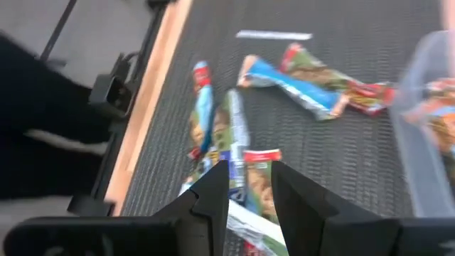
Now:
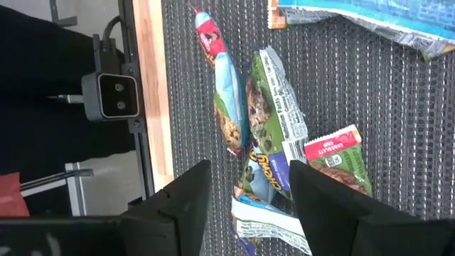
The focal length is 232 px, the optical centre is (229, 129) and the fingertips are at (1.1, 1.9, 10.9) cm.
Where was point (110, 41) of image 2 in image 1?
[127, 63]
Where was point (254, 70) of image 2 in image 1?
[225, 99]
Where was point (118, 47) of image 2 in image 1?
[130, 69]
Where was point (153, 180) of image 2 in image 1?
[110, 175]
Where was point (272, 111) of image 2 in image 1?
[229, 124]
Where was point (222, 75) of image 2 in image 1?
[203, 98]
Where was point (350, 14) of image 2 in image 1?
[282, 85]
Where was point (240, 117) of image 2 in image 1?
[206, 126]
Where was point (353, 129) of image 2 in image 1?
[278, 151]
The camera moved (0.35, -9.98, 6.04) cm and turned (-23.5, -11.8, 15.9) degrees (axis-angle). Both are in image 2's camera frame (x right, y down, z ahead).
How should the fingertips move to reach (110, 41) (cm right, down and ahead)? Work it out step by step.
Match in image 1: (127, 63)
Lens distortion: small
Without the rotation = (127, 63) rotated by (23.5, 11.8, -15.9) degrees = (137, -17)
Parallax in y = -17 − 41 = -58 px
Pixels from centre = -17 − 129 = -146 px
Depth = (focal length × move down − pixels from centre × move ahead) / parallax = (232 × (-9.98) − (-146) × 6.04) / (-58) = (-2315.36 − (-881.84)) / (-58) = -1433.52 / (-58) = 24.7 cm
Right of the camera ≈ -12.7 cm
Down from the camera ≈ -9.6 cm
Offset = (right, down, depth) − fingertips = (-12.7, -9.6, 24.7) − (1.1, 1.9, 10.9) = (-13.8, -11.5, 13.8) cm
Between the fingers? no
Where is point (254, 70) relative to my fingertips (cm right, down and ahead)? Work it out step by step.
Match in image 1: (225, 99)
Lens distortion: small
Without the rotation = (225, 99) rotated by (23.5, 11.8, -15.9) degrees = (252, -15)
Parallax in y = -15 − 70 = -85 px
Pixels from centre = -15 − 129 = -144 px
Depth = (focal length × move down − pixels from centre × move ahead) / parallax = (232 × (-9.98) − (-144) × 6.04) / (-85) = (-2315.36 − (-869.76)) / (-85) = -1445.6 / (-85) = 17.0 cm
Right of the camera = (x − centre x) × depth / focal length = (254 − 229) × 17.0 / 232 = 1.8 cm
Down from the camera = (y − centre y) × depth / focal length = (70 − 129) × 17.0 / 232 = -4.3 cm
Offset = (right, down, depth) − fingertips = (1.8, -4.3, 17.0) − (1.1, 1.9, 10.9) = (0.7, -6.2, 6.1) cm
Between the fingers? no
